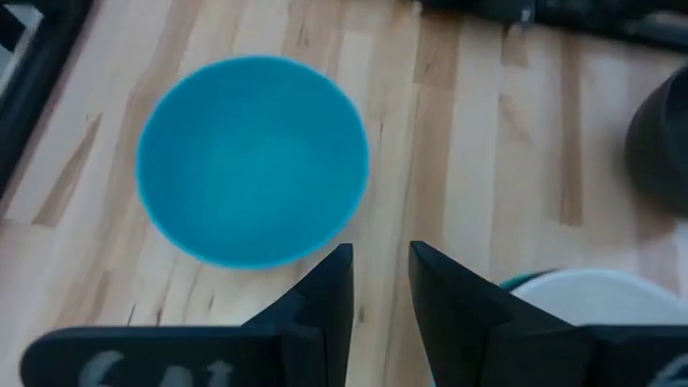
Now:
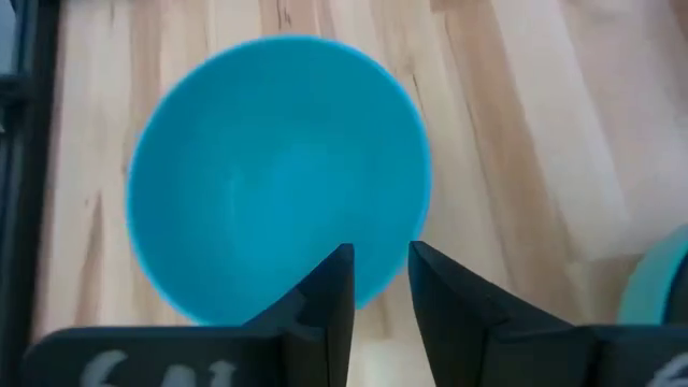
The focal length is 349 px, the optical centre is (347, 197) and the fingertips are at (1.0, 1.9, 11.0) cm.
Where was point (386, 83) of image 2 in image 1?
[352, 115]
